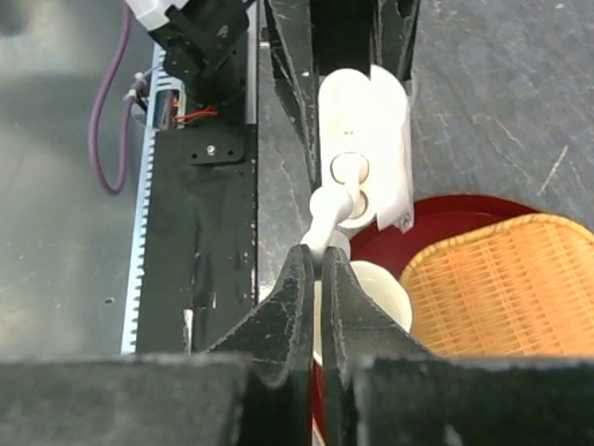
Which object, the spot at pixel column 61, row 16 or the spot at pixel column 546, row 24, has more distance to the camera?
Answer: The spot at pixel column 61, row 16.
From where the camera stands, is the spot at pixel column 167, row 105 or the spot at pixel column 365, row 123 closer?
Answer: The spot at pixel column 365, row 123.
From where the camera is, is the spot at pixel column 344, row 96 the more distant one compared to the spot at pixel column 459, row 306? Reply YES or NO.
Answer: NO.
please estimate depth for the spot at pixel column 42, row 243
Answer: Around 0.571 metres.
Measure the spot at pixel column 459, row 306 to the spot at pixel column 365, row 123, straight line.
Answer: Around 0.310 metres.
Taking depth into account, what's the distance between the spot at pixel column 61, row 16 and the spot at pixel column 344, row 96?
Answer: Around 0.625 metres.
